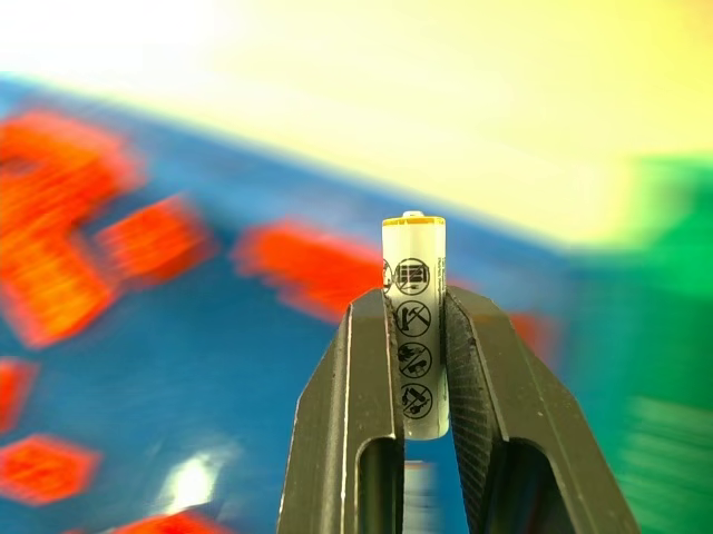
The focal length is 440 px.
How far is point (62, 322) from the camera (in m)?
0.205
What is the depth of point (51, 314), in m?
0.206
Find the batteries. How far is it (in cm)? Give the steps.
Pixel: (413, 246)
Edge pixels: (414, 210), (417, 439)
Apparent span = √((417 − 414)² + (439 − 210)²) = 229 px
Real span ≈ 5.0 cm
Distance = focal length × real span ÷ apparent span = 440 × 5.0 ÷ 229 = 9.6 cm
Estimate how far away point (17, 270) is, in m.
0.215
